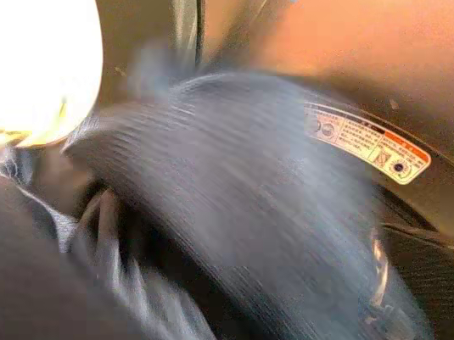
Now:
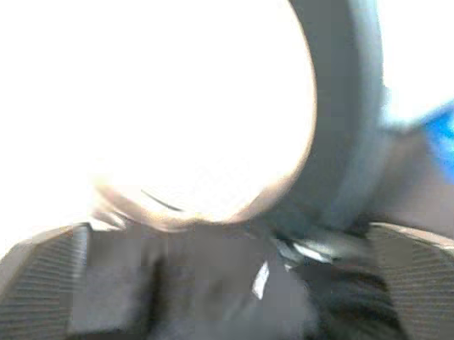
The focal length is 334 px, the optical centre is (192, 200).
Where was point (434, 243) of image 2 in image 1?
on the gripper
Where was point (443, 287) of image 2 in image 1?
on the gripper
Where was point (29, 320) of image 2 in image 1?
on the gripper
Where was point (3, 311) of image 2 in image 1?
on the gripper
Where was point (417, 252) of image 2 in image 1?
on the gripper
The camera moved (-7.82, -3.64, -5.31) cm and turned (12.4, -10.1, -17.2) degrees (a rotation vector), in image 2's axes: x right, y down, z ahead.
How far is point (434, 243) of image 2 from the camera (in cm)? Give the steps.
Same point in image 1: it moves with the camera, so can't triangulate
Depth ≈ 8.6 cm
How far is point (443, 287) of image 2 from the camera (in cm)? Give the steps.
Same point in image 1: it moves with the camera, so can't triangulate
Depth ≈ 8.2 cm
